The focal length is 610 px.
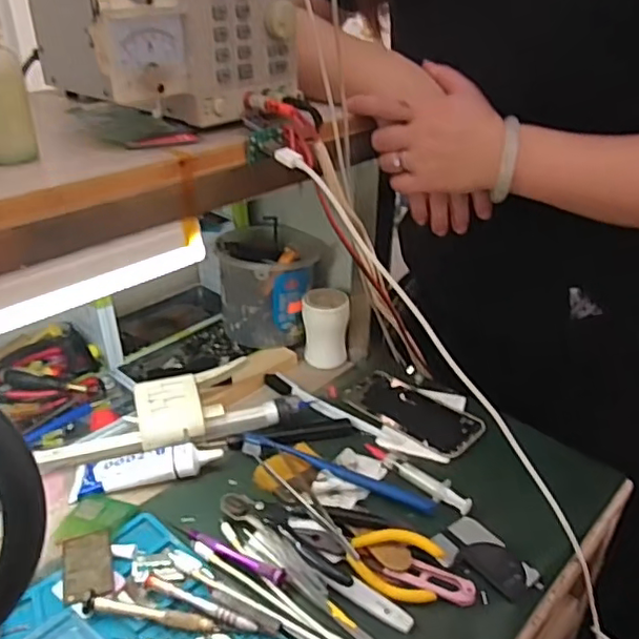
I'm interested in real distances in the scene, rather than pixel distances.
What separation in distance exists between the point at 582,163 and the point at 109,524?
50.4cm

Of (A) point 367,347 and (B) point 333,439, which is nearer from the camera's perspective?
(B) point 333,439

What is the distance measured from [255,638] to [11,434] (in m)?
0.295

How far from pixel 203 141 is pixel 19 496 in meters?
0.321

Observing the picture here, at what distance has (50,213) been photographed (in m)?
0.379

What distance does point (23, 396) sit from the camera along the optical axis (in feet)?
2.113

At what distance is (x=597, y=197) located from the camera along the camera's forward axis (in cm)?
52.5

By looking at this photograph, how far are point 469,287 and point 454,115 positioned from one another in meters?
0.346

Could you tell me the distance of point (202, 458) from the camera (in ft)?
1.854

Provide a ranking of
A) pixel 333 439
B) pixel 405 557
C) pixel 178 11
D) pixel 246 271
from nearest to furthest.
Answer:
pixel 178 11 → pixel 405 557 → pixel 333 439 → pixel 246 271

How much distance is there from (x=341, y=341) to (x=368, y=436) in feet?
0.474

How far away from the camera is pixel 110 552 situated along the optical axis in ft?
1.602

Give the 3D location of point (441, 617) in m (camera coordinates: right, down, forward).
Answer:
(0.090, 0.220, 0.451)

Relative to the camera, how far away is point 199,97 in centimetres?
46.5

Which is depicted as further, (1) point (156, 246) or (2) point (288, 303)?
(2) point (288, 303)

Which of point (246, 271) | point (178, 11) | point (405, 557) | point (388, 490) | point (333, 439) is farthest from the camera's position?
point (246, 271)

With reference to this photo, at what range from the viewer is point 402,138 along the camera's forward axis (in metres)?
0.533

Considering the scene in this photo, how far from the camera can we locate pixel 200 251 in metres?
0.474

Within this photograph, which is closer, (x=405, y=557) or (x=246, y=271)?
(x=405, y=557)

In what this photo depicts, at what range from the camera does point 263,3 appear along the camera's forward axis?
0.471 meters

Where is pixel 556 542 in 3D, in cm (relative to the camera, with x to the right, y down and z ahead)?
(19.4, 18.3, 49.9)

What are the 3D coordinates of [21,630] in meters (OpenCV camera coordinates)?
(-0.213, 0.222, 0.436)

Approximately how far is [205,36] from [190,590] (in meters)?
0.413
